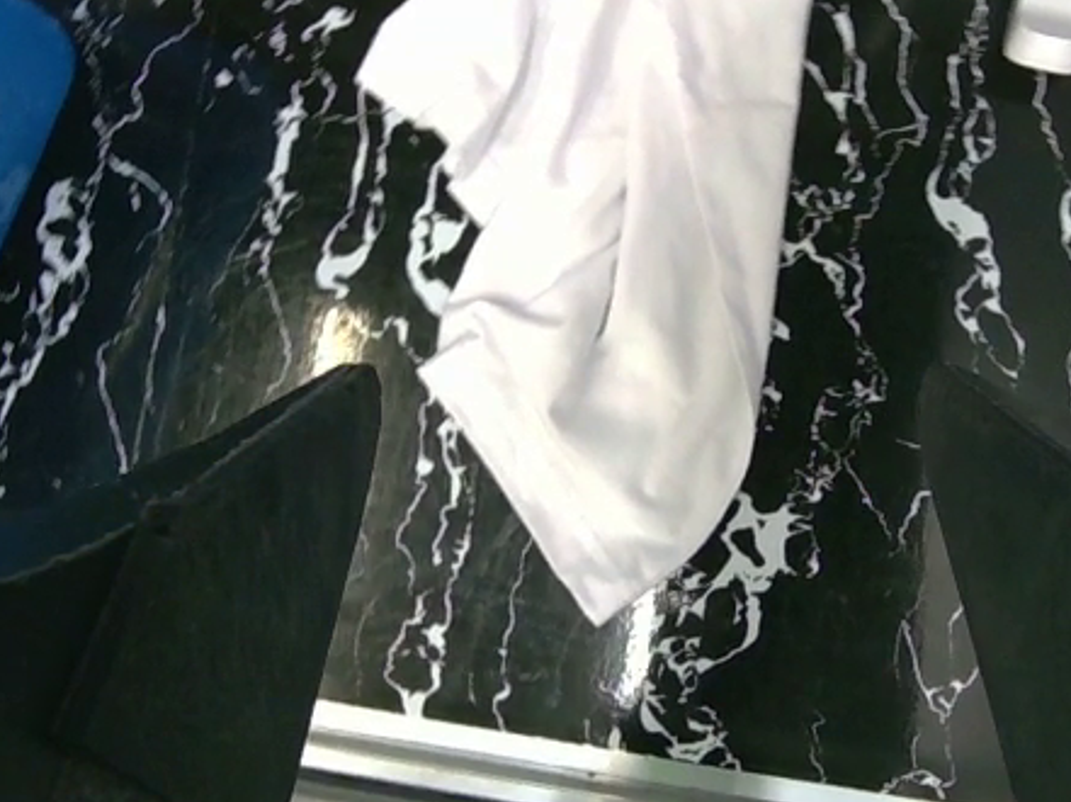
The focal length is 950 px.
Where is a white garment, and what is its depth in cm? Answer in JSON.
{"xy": [603, 54], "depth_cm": 38.9}
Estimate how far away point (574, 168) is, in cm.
39.0
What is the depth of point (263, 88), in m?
0.418
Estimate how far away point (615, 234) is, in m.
0.386
